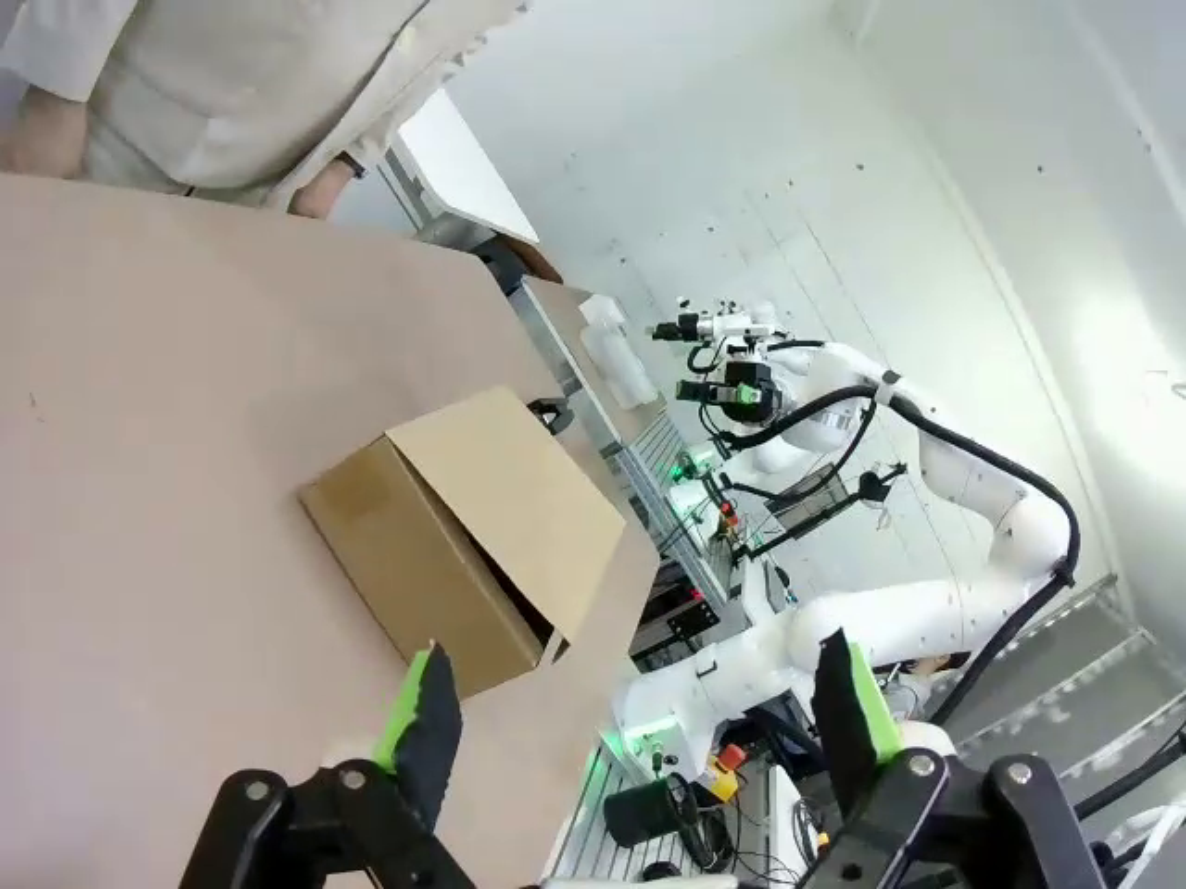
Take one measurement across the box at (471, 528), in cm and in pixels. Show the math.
Actual size ≈ 17.1 cm
Opposite edges: (401, 427), (548, 638)
Size in pixels = √((548 - 401)² + (638 - 427)²) = 257 px
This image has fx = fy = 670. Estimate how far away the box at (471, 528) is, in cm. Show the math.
Distance from the camera = focal length × actual size / size in pixels = 670 × 17.1 / 257 = 44.6 cm
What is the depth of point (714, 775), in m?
1.008
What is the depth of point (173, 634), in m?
0.289
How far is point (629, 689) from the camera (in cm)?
98.4
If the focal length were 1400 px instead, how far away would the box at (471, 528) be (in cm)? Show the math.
Distance from the camera = focal length × actual size / size in pixels = 1400 × 17.1 / 257 = 93.2 cm
